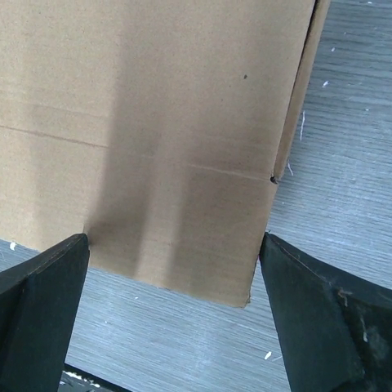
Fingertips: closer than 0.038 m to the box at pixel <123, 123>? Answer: no
